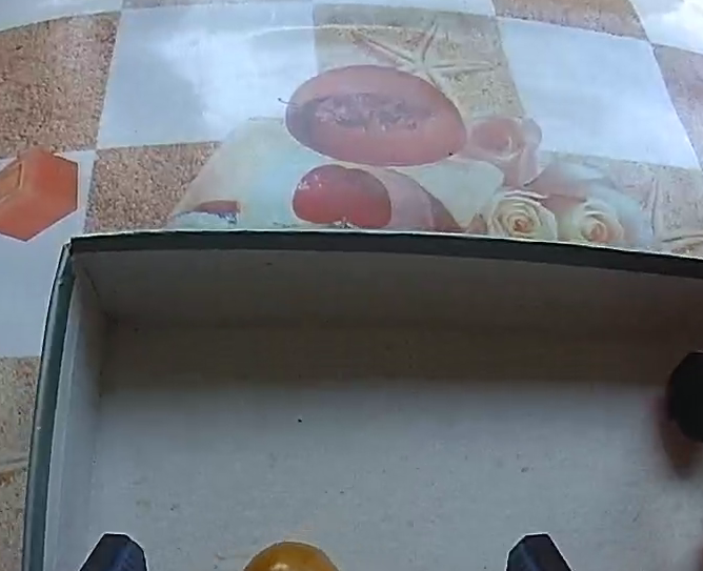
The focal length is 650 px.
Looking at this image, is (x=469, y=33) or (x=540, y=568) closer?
(x=540, y=568)

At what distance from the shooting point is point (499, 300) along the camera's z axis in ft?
0.497

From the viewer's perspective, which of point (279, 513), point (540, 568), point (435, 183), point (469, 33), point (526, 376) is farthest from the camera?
point (469, 33)

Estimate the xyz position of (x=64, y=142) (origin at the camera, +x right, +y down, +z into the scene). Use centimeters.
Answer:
(-8.4, -4.5, 17.8)

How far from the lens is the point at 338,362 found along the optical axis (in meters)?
0.154

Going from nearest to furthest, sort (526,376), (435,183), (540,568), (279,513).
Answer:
(540,568) < (279,513) < (526,376) < (435,183)

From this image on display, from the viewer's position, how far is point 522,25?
222 millimetres

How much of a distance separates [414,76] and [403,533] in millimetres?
139

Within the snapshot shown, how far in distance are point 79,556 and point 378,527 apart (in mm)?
67

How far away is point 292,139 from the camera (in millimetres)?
185

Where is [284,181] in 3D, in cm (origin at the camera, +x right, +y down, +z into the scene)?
(-1.8, -2.9, 17.8)

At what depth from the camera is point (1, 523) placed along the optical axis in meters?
0.130

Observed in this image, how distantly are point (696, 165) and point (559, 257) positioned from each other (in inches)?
4.14

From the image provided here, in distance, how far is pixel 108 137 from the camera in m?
0.180

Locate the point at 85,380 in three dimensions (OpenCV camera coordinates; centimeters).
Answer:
(-5.9, 2.0, 13.4)

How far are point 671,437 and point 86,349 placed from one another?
148 millimetres

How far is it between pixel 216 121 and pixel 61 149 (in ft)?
0.154

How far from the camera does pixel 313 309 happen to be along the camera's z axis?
15.1 cm

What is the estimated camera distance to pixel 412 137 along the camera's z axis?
190 mm

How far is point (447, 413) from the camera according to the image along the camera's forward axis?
15.1 cm

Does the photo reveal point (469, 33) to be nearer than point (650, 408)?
No

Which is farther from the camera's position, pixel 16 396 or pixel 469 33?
pixel 469 33

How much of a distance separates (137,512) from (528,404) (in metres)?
0.097
